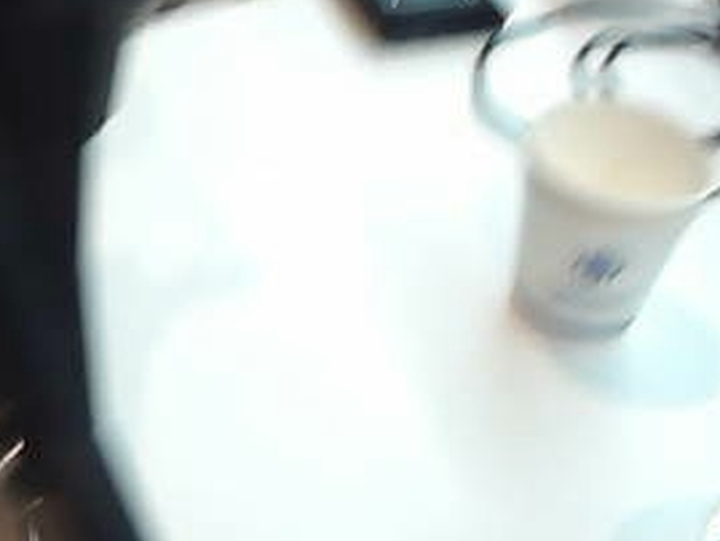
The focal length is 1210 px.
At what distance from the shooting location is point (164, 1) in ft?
0.74

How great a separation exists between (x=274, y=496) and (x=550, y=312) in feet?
0.48

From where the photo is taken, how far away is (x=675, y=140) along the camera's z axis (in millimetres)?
516

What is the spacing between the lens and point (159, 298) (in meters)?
0.54

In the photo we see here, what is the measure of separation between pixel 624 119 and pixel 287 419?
0.19 meters

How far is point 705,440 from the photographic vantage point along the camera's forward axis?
20.52 inches

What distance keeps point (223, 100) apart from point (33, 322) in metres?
0.48

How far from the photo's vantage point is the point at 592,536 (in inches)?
18.93

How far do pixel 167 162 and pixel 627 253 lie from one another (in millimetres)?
238

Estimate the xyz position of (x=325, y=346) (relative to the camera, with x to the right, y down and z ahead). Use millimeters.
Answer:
(-15, 33, 535)

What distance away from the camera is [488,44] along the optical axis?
714 millimetres

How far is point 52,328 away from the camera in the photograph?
0.606 ft

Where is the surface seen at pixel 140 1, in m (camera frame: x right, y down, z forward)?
(-0.040, -0.050, 0.220)

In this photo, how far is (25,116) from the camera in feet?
0.66

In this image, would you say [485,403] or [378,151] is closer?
[485,403]

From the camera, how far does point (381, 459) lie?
0.49 meters

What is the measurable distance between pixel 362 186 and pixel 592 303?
0.14 meters

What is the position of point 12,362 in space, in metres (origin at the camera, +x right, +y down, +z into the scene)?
(-0.053, 0.014, 0.182)

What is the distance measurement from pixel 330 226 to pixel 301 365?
0.09m
